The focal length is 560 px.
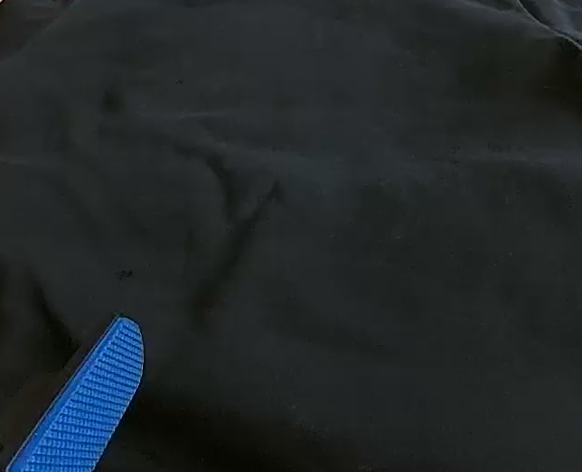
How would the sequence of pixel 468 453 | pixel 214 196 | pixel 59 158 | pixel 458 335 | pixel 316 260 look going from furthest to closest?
pixel 59 158 → pixel 214 196 → pixel 316 260 → pixel 458 335 → pixel 468 453

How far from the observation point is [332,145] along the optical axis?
0.266m

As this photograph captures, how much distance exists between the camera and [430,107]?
275mm

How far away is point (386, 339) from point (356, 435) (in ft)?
0.123

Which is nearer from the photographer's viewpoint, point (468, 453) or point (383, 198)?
point (468, 453)

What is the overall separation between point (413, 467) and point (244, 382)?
0.202 ft

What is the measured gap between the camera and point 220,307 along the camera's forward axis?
207 mm

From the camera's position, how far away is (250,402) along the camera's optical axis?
17.7cm

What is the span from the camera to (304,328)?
196 millimetres

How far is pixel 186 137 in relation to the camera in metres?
0.282

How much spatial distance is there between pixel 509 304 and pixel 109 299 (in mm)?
153

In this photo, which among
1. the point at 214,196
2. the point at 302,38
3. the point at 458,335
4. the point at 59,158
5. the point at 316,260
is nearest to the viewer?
the point at 458,335

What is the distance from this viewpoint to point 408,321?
0.193 m

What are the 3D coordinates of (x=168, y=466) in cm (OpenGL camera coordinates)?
(-4.3, -7.9, -17.6)

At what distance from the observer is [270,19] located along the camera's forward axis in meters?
0.350

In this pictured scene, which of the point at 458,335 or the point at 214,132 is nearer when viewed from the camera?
the point at 458,335

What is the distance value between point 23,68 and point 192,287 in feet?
0.798

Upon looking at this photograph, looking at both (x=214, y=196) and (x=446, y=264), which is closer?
(x=446, y=264)

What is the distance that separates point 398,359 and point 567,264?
7.4cm

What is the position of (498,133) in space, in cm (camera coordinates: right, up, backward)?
(10.0, 4.9, -25.1)

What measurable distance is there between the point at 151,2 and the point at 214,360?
30.2 centimetres

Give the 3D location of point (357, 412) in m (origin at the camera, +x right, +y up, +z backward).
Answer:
(0.020, -0.058, -0.173)

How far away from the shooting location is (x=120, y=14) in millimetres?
378
